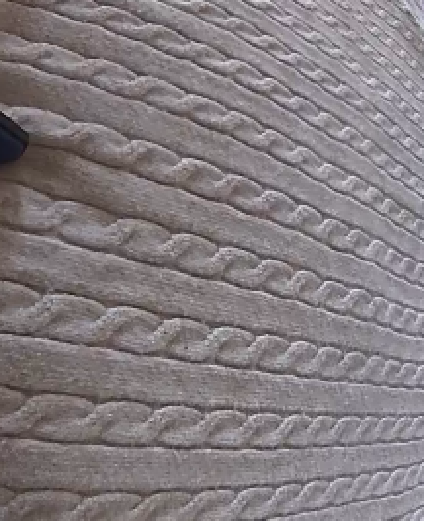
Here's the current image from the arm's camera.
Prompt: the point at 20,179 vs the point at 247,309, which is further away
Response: point at 247,309

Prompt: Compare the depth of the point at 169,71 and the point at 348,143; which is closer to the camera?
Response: point at 169,71

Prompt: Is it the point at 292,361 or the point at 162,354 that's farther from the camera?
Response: point at 292,361

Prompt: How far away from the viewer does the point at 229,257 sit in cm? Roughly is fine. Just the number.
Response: 14

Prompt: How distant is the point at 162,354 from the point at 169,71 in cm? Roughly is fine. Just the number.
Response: 9

